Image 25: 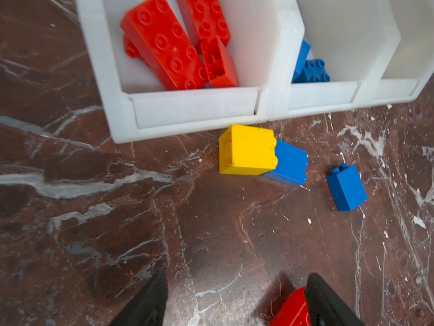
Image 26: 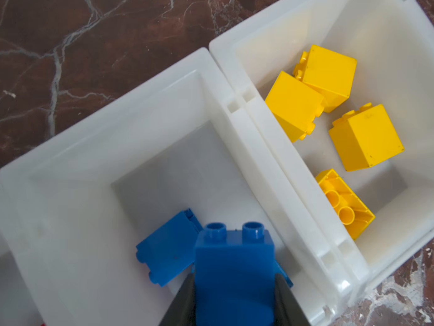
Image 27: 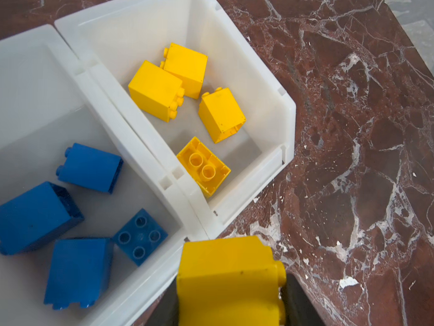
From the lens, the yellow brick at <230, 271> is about 3.1 inches away.
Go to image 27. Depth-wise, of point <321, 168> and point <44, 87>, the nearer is point <44, 87>.
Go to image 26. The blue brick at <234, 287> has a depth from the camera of 3.1 inches.
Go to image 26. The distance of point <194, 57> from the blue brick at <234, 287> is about 4.2 inches.
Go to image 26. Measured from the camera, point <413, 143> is 5.9 inches away.
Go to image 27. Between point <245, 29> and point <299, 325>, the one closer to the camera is point <299, 325>.
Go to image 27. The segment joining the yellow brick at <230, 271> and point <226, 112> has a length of 6.4 inches.
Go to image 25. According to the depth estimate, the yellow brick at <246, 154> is 6.4 inches from the camera.
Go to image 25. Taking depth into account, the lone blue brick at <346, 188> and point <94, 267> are 9.0 inches apart.
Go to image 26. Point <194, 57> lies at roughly 4.6 inches from the camera.
